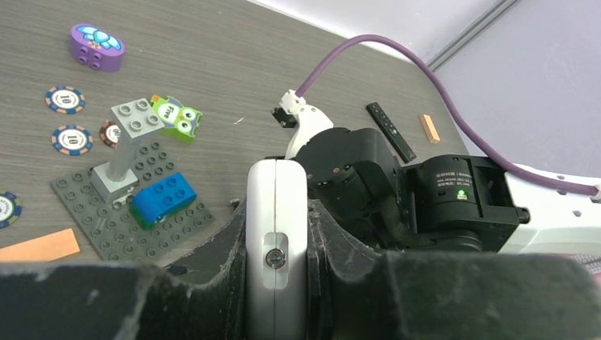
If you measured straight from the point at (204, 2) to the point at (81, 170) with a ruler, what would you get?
They're about 42.3 centimeters apart.
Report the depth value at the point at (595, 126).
The camera is 74.4 centimeters from the point at (595, 126).
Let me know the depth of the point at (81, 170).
It's about 36.6 centimeters away.
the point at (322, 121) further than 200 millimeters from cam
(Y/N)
Y.
